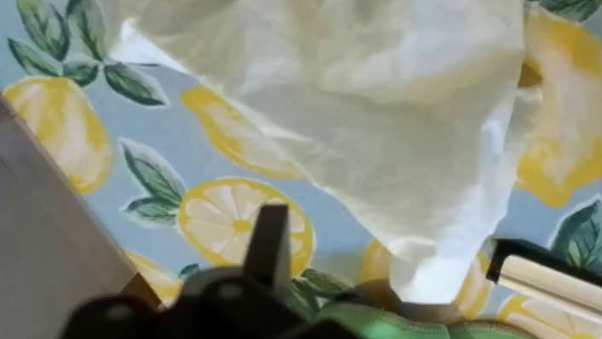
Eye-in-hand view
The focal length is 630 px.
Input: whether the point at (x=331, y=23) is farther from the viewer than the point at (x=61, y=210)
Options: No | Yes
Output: No
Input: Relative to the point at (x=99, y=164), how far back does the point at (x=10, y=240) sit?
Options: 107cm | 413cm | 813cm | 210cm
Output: 107cm
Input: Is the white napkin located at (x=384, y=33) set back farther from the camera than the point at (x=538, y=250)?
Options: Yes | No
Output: No
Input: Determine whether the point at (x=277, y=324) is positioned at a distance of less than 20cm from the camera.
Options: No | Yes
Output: Yes
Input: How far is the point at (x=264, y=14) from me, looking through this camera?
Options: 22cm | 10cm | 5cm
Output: 22cm
